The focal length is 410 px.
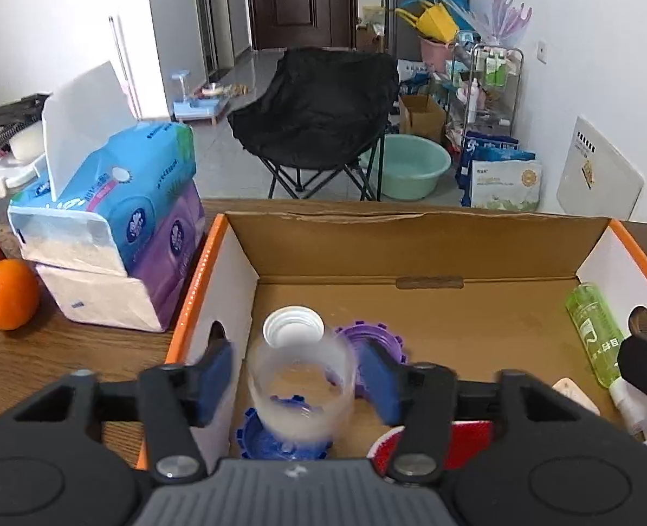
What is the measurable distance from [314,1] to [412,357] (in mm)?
4432

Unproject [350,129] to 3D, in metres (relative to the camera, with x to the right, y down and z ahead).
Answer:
(0.097, -0.455, 1.341)

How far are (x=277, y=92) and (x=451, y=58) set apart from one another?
1.137 meters

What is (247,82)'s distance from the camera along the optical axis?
10.174ft

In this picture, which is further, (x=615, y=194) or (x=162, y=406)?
(x=615, y=194)

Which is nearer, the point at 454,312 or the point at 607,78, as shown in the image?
the point at 454,312

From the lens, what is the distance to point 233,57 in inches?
136.03

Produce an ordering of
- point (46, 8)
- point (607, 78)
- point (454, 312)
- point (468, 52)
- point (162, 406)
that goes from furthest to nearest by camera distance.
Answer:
point (46, 8) → point (468, 52) → point (607, 78) → point (454, 312) → point (162, 406)

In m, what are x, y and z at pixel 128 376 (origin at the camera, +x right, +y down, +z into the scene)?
(-0.140, 0.083, 0.262)

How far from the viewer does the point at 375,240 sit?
0.301m

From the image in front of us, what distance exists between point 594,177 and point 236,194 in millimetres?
1478

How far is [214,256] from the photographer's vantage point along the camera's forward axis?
25.6 cm

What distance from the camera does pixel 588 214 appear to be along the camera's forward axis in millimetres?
1078

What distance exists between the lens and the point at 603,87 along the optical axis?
934 mm

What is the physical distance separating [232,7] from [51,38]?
1.921 metres

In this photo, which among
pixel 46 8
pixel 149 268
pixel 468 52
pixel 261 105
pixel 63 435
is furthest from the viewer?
pixel 46 8

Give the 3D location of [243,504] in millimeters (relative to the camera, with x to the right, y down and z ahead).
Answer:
(-11, 35, 51)

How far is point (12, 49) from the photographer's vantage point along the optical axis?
1995 mm

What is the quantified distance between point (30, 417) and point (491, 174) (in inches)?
61.82

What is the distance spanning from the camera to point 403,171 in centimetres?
176.7

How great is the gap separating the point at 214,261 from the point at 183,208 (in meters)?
0.096

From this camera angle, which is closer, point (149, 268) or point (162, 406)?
point (162, 406)

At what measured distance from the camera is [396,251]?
12.11 inches
